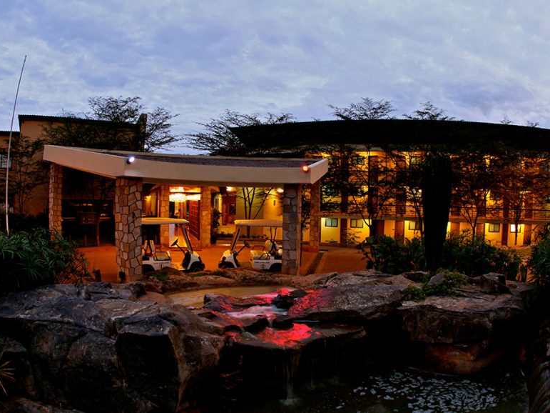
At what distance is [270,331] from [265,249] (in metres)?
8.02

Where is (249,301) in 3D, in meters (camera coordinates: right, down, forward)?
(-0.56, 2.07, 9.57)

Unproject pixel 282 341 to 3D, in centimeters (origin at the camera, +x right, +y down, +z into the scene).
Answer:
(11, 216, 702)

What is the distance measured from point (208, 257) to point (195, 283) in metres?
5.40

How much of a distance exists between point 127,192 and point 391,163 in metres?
14.2

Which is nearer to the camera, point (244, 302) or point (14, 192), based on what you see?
point (244, 302)

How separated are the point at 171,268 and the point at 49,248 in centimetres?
600

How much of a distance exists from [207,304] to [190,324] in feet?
7.76

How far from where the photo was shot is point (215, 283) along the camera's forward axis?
1244 centimetres

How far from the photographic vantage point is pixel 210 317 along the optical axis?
7888mm

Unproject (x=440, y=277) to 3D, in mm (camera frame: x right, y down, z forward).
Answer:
(3385, 1451, 8986)

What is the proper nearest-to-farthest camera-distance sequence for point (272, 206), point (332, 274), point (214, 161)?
point (332, 274) < point (214, 161) < point (272, 206)

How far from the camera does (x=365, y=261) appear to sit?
16752mm

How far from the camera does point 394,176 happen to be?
71.0ft

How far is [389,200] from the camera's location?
2432 cm

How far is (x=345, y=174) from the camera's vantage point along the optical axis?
21.9 m

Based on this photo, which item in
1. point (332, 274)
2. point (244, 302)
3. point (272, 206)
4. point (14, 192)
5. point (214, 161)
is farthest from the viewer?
point (272, 206)

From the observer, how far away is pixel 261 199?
97.1ft

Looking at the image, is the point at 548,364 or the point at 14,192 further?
the point at 14,192

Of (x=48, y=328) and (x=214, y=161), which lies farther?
(x=214, y=161)

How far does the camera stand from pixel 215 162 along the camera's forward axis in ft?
50.1

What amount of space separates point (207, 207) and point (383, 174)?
29.0ft

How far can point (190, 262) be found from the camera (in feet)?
46.3
